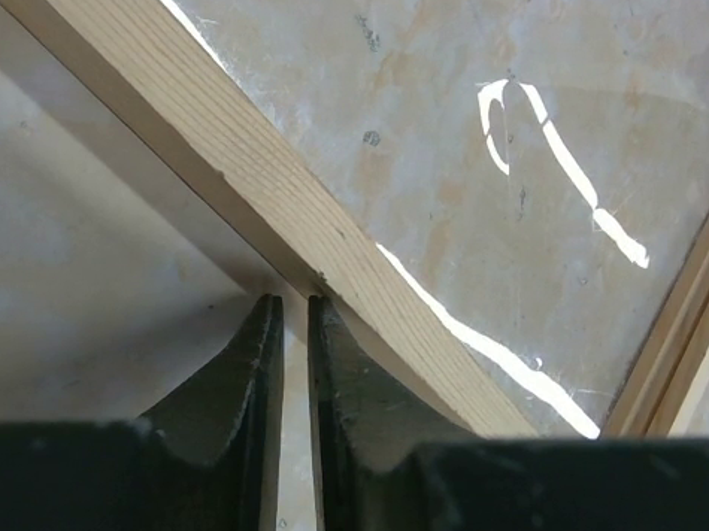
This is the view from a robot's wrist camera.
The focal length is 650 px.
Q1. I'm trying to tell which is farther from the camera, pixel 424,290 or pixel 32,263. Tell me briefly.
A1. Looks like pixel 424,290.

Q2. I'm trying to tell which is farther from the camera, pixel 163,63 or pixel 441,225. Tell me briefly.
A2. Looks like pixel 441,225.

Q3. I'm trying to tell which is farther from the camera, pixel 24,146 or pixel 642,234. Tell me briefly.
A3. Looks like pixel 642,234.

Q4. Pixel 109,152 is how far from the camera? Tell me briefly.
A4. Approximately 12.1 cm.

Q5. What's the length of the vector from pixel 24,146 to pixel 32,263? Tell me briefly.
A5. roughly 2.2 cm

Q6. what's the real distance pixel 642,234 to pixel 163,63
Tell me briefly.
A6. ~21.9 cm

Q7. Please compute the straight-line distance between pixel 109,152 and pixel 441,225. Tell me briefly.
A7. Roughly 9.9 cm in a straight line.

